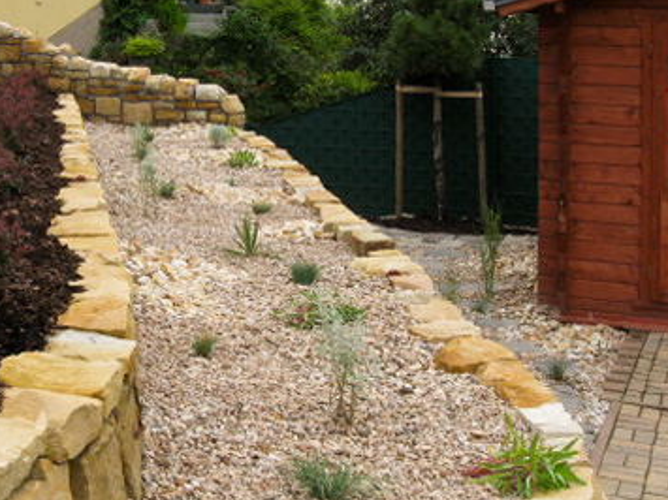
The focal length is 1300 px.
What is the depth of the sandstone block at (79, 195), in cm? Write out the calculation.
Endpoints: (59, 199), (104, 193)
Physical size ≈ 24.0 cm
Apparent size = √((104 − 59)² + (199 − 193)²) = 45 px
Depth = focal length × physical size / apparent size = 1300 × 24.0 / 45 = 693.3 cm
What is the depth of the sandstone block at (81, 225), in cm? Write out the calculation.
Endpoints: (49, 229), (111, 225)
Physical size ≈ 28.9 cm
Apparent size = √((111 − 49)² + (229 − 225)²) = 62 px
Depth = focal length × physical size / apparent size = 1300 × 28.9 / 62 = 606.0 cm
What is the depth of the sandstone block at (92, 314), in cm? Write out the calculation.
Endpoints: (60, 316), (134, 328)
Physical size ≈ 24.8 cm
Apparent size = √((134 − 60)² + (328 − 316)²) = 75 px
Depth = focal length × physical size / apparent size = 1300 × 24.8 / 75 = 429.9 cm
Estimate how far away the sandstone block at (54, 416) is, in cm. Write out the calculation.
Endpoints: (0, 414), (102, 430)
Physical size ≈ 26.3 cm
Apparent size = √((102 − 0)² + (430 − 414)²) = 103 px
Depth = focal length × physical size / apparent size = 1300 × 26.3 / 103 = 331.9 cm
